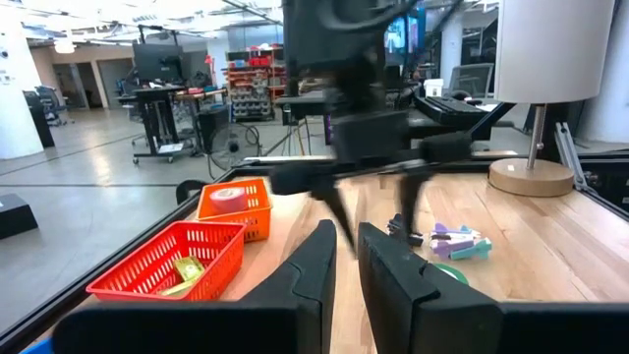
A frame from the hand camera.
1. Is the surface at column 188, row 148 out past 8 feet from the camera?
A. Yes
B. No
A. Yes
2. Farther one, the surface at column 601, row 158 or the surface at column 91, row 237?
A. the surface at column 91, row 237
B. the surface at column 601, row 158
A. the surface at column 91, row 237
3. hey which is further back, the surface at column 304, row 178 or the surface at column 259, row 67
A. the surface at column 259, row 67
B. the surface at column 304, row 178
A. the surface at column 259, row 67
4. depth of the surface at column 195, row 25
A. 24.3 feet
B. 15.0 feet
B. 15.0 feet
5. Depth reading at the surface at column 105, row 96?
A. 16.5 feet
B. 6.0 feet
C. 9.9 feet
A. 16.5 feet
6. Kindly provide the distance between the surface at column 304, row 178 and the surface at column 601, row 158.
A. 1.5 feet
B. 2.8 feet
B. 2.8 feet
7. Straight-line distance, the surface at column 105, row 96 to the surface at column 259, row 67?
A. 8.7 feet
B. 6.2 feet
A. 8.7 feet
8. Determine the distance from the surface at column 195, row 25 to the surface at column 188, row 148.
A. 6.5 feet
B. 3.4 feet
A. 6.5 feet
